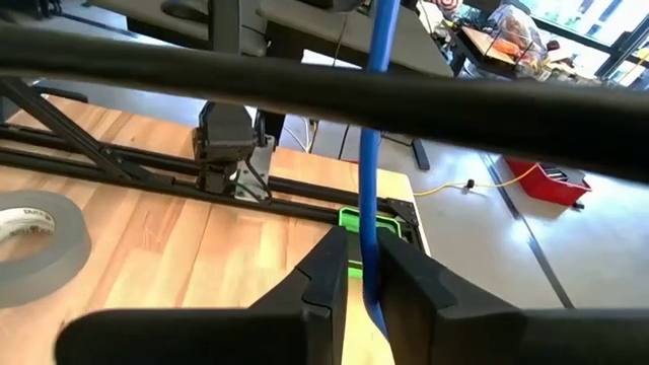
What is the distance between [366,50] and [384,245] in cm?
67.4

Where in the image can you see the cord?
(366,252)

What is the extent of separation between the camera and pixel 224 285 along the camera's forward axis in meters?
0.451

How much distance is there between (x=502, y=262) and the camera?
1821mm

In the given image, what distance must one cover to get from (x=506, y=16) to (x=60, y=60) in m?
2.388

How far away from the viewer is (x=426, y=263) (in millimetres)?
77

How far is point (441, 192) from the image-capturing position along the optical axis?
2120 mm

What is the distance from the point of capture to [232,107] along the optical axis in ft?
1.508

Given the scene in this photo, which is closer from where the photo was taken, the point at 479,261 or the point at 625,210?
the point at 479,261

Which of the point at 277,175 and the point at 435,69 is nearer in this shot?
the point at 277,175

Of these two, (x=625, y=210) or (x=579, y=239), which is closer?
(x=579, y=239)

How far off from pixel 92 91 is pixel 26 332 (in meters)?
1.777

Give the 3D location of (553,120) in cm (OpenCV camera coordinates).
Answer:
(2.9, -0.8, 4.2)

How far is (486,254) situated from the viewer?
182.3 centimetres

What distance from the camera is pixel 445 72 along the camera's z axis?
2.431ft

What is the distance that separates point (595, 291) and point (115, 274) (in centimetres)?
238.4

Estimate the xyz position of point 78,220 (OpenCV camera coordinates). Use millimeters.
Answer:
(-315, 47, 404)

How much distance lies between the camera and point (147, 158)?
54.8cm
